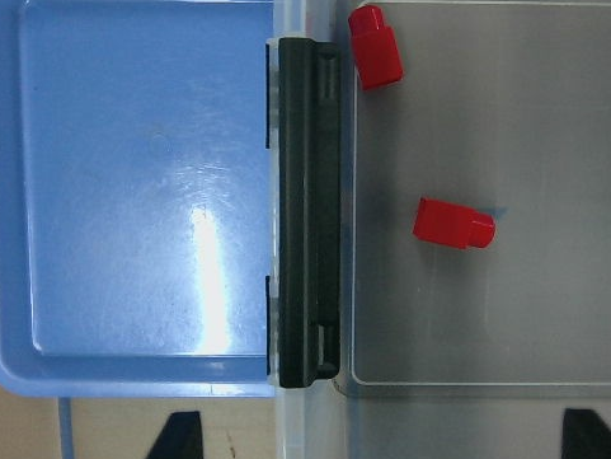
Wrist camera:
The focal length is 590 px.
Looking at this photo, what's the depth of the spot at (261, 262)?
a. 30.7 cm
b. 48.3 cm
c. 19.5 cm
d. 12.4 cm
b. 48.3 cm

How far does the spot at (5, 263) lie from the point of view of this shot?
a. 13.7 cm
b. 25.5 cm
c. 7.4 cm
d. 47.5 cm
d. 47.5 cm

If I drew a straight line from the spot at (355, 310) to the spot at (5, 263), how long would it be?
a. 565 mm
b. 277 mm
b. 277 mm

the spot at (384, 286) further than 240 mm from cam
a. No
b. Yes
b. Yes

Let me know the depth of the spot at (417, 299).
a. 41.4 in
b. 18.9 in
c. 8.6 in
b. 18.9 in

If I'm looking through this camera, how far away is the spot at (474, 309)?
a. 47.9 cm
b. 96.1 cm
a. 47.9 cm

